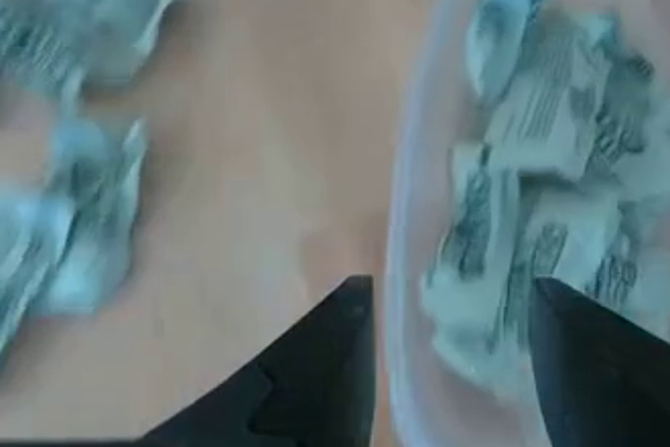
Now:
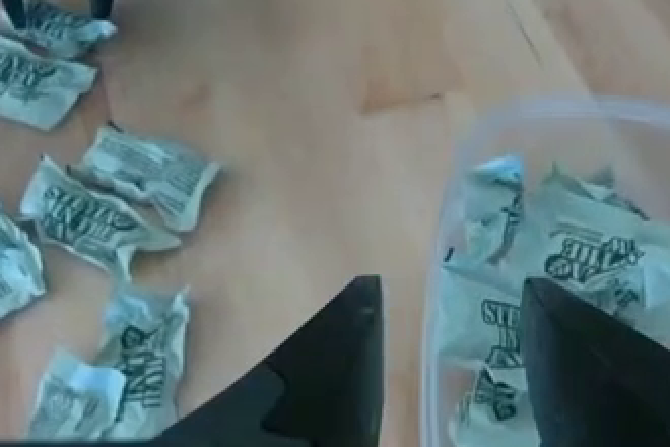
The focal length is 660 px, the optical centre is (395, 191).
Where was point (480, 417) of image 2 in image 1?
[446, 277]
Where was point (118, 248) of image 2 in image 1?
[66, 77]
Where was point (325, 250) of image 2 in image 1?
[297, 91]
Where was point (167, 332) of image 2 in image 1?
[120, 168]
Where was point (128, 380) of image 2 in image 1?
[77, 217]
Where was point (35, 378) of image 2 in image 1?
out of view
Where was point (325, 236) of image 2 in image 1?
[297, 75]
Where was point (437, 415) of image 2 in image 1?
[407, 270]
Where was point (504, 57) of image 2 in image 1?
out of view
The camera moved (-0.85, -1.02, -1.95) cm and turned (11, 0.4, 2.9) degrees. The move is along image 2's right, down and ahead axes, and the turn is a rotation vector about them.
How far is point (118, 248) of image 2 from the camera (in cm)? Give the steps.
Match in image 1: (66, 77)
Lens distortion: small
Corrected for the turn = (66, 77) rotated by (-11, -0.4, -2.9) degrees = (62, 221)
Disparity in x = 62 - 118 = -56 px
Pixels from centre = 62 - 395 = -333 px
Depth = (focal length * move right - pixels from centre * move ahead) / disparity = (660 * (-0.85) - (-333) * (-1.95)) / (-56) = (-561 - 649.35) / (-56) = -1210.35 / (-56) = 21.6 cm
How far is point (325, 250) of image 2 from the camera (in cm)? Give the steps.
Match in image 1: (297, 91)
Lens distortion: small
Corrected for the turn = (297, 91) rotated by (-11, -0.4, -2.9) degrees = (292, 224)
Disparity in x = 292 - 325 = -33 px
Pixels from centre = 292 - 395 = -103 px
Depth = (focal length * move right - pixels from centre * move ahead) / disparity = (660 * (-0.85) - (-103) * (-1.95)) / (-33) = (-561 - 200.85) / (-33) = -761.85 / (-33) = 23.1 cm
